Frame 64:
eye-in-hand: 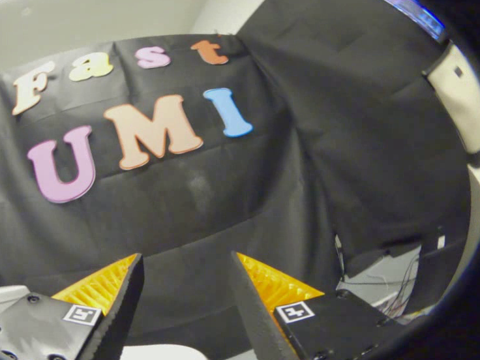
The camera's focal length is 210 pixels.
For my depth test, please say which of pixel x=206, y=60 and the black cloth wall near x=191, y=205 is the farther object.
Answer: Pixel x=206, y=60.
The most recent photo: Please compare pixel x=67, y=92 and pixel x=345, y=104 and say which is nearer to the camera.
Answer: Pixel x=67, y=92.
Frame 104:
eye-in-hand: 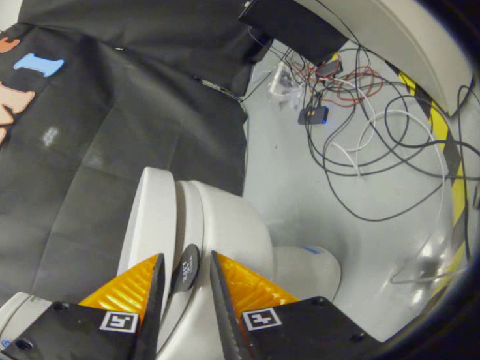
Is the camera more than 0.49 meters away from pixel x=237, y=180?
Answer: Yes.
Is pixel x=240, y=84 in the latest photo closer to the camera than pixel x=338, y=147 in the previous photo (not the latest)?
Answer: No.
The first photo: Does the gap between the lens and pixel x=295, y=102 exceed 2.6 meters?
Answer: No.
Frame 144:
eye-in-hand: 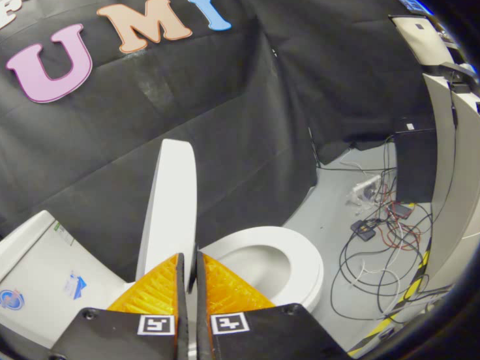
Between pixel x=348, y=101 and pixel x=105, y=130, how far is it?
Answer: About 1.229 meters.
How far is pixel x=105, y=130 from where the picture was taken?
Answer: About 0.565 meters.
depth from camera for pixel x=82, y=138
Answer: About 0.522 meters.
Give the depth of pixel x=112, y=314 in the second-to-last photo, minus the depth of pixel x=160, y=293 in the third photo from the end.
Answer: -0.545 meters.
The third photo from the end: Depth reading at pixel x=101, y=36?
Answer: About 1.347 meters.
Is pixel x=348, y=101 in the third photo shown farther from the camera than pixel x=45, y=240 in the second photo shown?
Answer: Yes.
